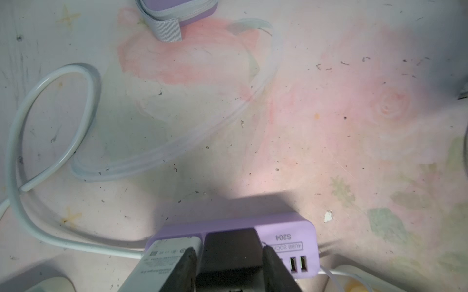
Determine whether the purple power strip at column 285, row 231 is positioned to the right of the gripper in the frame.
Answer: yes
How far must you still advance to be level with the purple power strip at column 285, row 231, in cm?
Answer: 4.1 centimeters from the fingertips.
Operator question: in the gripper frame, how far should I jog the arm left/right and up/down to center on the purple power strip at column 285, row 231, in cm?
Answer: The gripper should go 5.1 centimeters to the right and 3.5 centimeters down.
